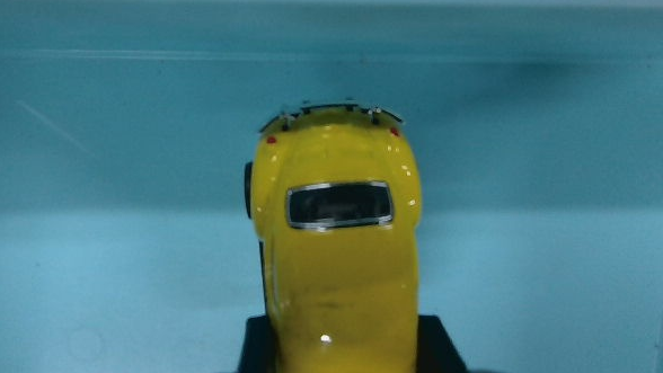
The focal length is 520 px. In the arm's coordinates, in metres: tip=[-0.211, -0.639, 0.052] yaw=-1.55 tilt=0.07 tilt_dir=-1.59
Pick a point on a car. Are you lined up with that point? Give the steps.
Car: at (333, 194)
Where the gripper would land: (343, 346)
Error right in the image ≈ -0.005 m
Error up in the image ≈ 0.051 m
Image right, in the arm's axes = (cos(yaw), sin(yaw)) = (cos(-1.55), sin(-1.55)) = (0.021, -1.000)
Image up, in the arm's axes = (-sin(yaw), cos(yaw)) = (1.000, 0.021)
Move = error right × image right + error up × image up = -0.005 × (0.021, -1.000) + 0.051 × (1.000, 0.021) = (0.051, 0.006) m
Target = tip + move = (-0.211, -0.639) + (0.051, 0.006) = (-0.160, -0.633) m
Length of the move = √(0.051² + 0.006²) = 0.051 m
Lined up (within 0.02 m)? 0.051 ≥ 0.02, so no
